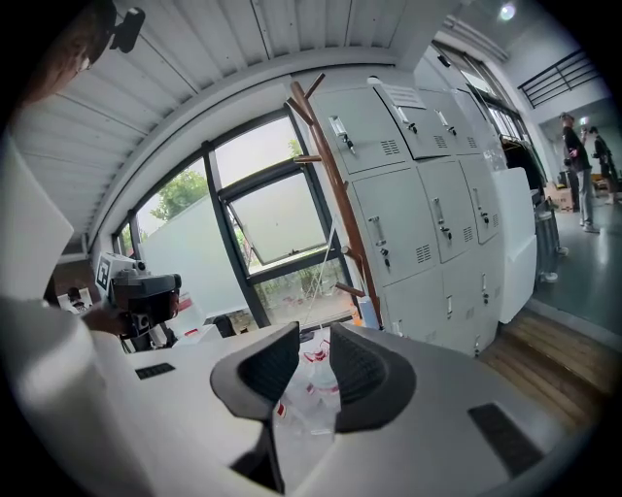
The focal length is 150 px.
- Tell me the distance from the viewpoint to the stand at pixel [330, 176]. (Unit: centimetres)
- 35.8 centimetres, roughly.
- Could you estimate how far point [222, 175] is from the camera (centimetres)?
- 131.8 centimetres from the camera.
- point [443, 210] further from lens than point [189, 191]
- no
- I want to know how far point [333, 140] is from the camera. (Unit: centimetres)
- It's about 49.9 centimetres away.
